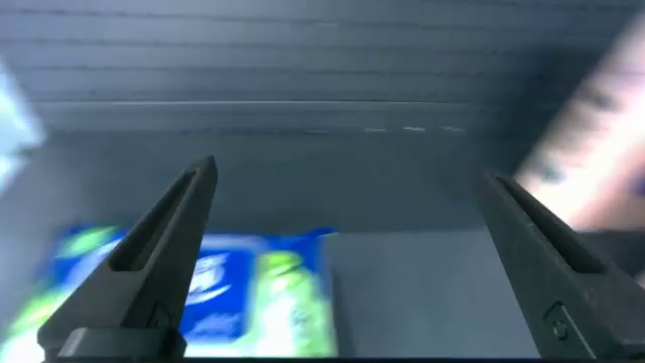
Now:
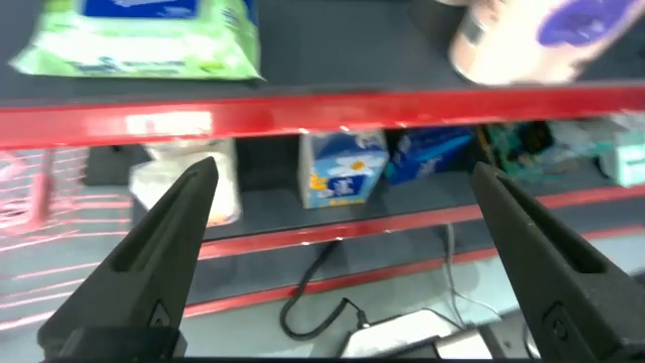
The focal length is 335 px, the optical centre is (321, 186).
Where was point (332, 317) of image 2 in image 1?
out of view
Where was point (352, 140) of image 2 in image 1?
out of view
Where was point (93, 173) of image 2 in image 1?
hidden
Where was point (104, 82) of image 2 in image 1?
out of view
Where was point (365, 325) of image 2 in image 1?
out of view
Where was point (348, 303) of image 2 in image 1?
out of view
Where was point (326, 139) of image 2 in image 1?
out of view
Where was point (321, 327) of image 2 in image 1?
out of view
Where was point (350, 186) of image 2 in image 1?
out of view
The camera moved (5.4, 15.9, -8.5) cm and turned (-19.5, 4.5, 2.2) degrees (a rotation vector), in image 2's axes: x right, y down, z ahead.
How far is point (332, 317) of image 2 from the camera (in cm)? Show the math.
In image 1: out of view, so can't triangulate
Depth by eye ≈ 105.1 cm
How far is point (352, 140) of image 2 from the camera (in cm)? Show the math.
In image 1: out of view, so can't triangulate
Depth by eye ≈ 57.7 cm
